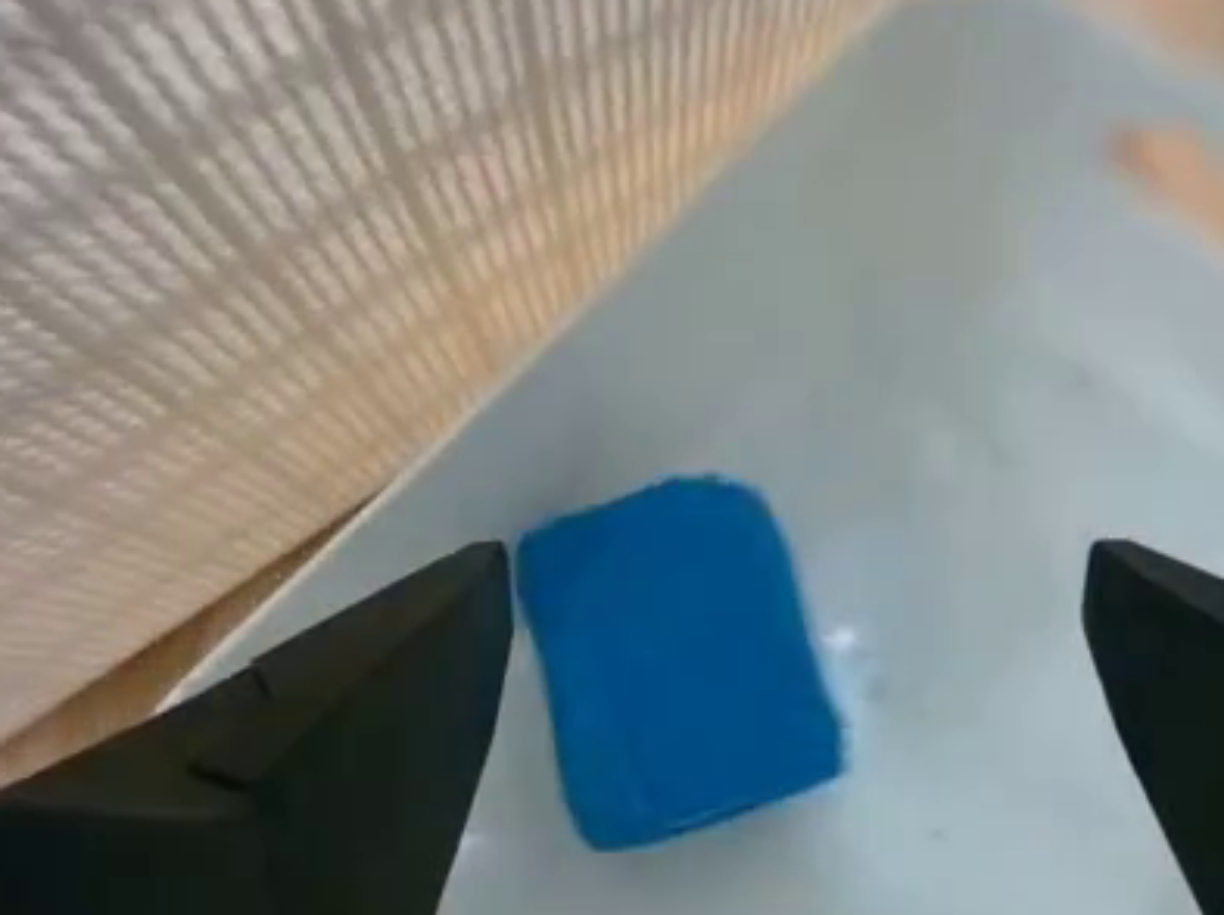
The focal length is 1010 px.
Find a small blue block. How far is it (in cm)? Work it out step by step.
Position in the image: (680, 664)
Opposite edges: (622, 500), (722, 821)
Apparent size = sqrt((722 - 622)^2 + (821 - 500)^2) = 336 px
True size ≈ 5.5 cm
Depth = focal length * true size / apparent size = 1010 * 5.5 / 336 = 16.5 cm
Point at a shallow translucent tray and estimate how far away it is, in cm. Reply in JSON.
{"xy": [1203, 459], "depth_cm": 22.8}
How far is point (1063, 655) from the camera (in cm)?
21.1
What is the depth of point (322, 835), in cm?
6.6
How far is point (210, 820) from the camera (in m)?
0.054
